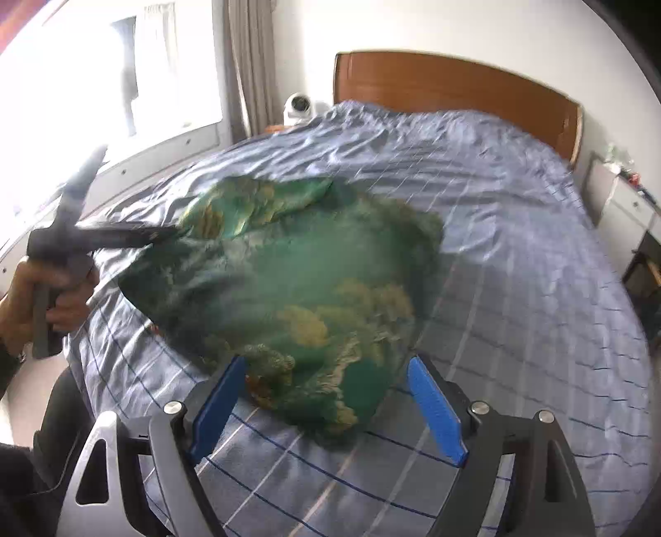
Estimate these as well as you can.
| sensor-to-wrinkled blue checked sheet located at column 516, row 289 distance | 304 mm |
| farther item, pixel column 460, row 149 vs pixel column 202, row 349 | pixel column 460, row 149 |
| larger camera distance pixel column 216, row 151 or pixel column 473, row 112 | pixel column 216, row 151 |
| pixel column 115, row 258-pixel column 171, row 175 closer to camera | pixel column 115, row 258 |
